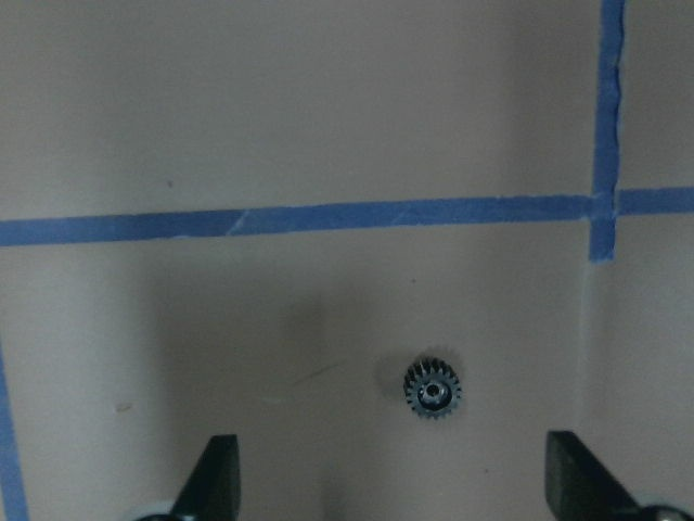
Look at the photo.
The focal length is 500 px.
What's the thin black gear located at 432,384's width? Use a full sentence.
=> From the image, the width of the thin black gear located at 432,384 is estimated at 0.022 m.
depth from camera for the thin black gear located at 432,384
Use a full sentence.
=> The depth of the thin black gear located at 432,384 is 0.199 m.
